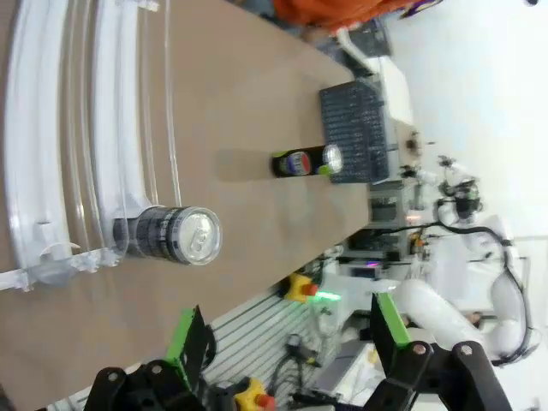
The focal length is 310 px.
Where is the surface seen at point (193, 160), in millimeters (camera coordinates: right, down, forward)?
(-136, -96, 465)

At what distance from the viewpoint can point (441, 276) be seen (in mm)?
2570

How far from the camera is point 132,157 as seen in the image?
14.49 inches

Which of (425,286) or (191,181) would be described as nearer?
(191,181)

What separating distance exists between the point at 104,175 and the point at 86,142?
4.7 cm

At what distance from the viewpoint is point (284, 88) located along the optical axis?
0.685 metres

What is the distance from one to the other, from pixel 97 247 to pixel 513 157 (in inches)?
188.35

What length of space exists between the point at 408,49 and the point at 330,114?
4303mm

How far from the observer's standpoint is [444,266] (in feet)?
8.442

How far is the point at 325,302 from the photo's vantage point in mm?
1034

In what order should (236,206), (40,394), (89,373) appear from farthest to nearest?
(236,206)
(89,373)
(40,394)

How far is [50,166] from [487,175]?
474.6cm

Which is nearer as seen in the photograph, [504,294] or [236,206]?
[236,206]

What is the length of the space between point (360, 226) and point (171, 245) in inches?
35.28

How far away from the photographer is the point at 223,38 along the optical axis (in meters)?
0.511

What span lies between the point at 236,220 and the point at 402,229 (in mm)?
2381

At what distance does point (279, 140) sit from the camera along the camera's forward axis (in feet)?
2.183

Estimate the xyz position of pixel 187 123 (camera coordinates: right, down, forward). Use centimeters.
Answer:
(-14.5, -15.3, 45.2)

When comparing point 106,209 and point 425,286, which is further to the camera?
point 425,286

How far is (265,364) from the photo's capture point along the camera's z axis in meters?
0.835

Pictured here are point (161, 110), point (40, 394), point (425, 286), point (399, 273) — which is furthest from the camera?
point (399, 273)

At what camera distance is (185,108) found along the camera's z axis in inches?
17.57

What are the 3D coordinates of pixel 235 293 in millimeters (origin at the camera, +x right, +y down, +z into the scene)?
(-80, 129, 543)
